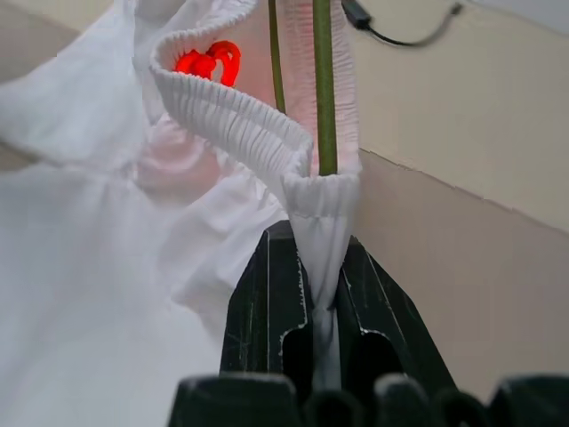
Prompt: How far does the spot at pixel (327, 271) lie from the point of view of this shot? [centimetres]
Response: Roughly 6.7 cm.

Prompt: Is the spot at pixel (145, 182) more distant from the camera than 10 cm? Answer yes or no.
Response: yes

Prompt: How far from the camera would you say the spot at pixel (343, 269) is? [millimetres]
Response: Around 66 mm.

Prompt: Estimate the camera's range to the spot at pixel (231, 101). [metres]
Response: Approximately 0.083 m.

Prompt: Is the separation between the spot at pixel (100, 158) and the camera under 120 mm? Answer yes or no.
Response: no

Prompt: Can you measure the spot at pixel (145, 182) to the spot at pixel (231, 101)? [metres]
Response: Estimated: 0.188 m.

